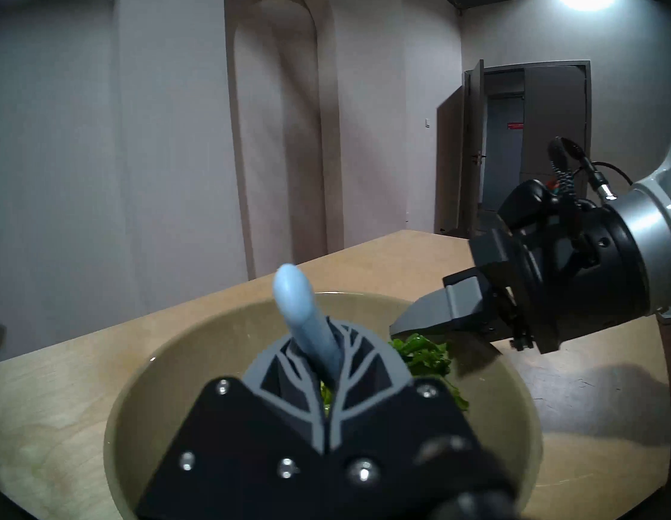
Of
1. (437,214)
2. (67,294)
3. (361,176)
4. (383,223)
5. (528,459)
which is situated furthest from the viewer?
(437,214)

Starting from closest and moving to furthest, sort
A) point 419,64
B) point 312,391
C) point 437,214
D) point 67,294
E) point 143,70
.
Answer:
point 312,391 → point 143,70 → point 67,294 → point 419,64 → point 437,214

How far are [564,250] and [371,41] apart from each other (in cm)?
240.6

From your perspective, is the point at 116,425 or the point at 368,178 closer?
the point at 116,425

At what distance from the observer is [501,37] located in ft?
10.131

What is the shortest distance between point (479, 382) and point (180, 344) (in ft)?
0.657

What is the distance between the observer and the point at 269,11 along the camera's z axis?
1543 mm

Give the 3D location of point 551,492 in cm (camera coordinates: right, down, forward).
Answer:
(14.8, 16.1, 15.8)

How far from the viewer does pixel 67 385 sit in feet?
0.848

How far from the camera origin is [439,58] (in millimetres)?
3117

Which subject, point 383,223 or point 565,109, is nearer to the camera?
point 383,223

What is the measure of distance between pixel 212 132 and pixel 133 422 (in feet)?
4.730

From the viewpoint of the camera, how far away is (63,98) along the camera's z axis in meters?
0.937

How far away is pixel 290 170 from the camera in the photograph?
1896 millimetres

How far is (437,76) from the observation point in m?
3.153

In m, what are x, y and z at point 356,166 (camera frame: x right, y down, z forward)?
(0.150, -0.670, 2.067)

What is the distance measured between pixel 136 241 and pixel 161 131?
1.643ft

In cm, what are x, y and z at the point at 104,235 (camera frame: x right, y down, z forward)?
(-103.5, -10.3, 118.2)

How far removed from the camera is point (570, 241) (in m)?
0.150

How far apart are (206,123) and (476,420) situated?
1.500 meters

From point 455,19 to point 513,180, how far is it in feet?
7.493

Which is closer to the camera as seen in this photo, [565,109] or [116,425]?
[116,425]

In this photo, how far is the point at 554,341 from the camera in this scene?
0.513 feet
